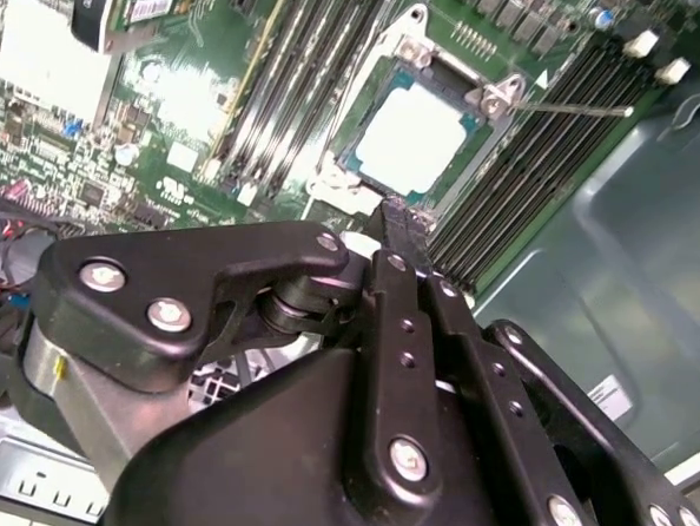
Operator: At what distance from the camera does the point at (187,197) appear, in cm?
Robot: 25.4 cm
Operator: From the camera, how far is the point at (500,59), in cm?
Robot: 21.2 cm
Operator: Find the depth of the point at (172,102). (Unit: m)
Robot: 0.227 m
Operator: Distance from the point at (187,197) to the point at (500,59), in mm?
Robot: 171 mm
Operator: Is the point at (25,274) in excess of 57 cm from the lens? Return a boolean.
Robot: false
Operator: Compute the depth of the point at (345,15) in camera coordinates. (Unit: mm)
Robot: 203 mm
